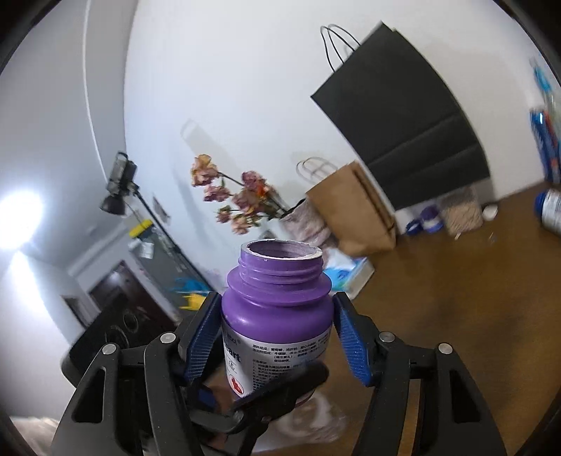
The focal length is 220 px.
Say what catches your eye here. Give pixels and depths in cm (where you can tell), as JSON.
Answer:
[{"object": "bottle", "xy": [277, 316], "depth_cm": 9.1}, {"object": "spray can", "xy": [551, 210]}]

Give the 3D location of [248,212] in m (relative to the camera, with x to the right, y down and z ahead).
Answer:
(-0.090, -0.081, 0.661)

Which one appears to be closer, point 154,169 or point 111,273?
point 154,169

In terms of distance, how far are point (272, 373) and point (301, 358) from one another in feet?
0.057

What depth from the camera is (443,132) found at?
25.3 centimetres

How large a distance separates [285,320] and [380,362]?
1.77 inches

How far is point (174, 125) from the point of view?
98.6 cm

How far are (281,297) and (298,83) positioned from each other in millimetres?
614

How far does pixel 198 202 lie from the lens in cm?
135.8

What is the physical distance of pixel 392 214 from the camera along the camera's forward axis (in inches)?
22.27

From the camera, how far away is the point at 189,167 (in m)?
1.156

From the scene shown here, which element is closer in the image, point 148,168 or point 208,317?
point 208,317

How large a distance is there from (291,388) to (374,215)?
53.9cm

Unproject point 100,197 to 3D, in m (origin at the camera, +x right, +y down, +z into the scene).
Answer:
(-2.532, -0.582, 2.272)

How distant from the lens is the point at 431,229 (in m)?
0.450

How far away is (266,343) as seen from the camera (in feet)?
0.294

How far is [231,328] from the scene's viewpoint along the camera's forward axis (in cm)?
9.7

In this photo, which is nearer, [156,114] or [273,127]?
[273,127]
